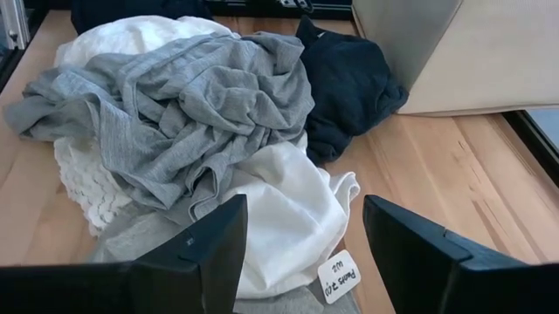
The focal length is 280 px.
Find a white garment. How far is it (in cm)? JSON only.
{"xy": [279, 209], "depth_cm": 25.0}
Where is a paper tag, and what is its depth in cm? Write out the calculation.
Pixel: (340, 278)
Edge pixels: (325, 261), (347, 291)
Size in the image = √((347 − 325)² + (291 − 261)²) = 37 px
Actual size ≈ 3.7 cm
Depth = focal length × actual size ÷ size in the image = 280 × 3.7 ÷ 37 = 28.0 cm
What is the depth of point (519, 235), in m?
0.338
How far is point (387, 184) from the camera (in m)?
0.356
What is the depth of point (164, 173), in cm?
25.5
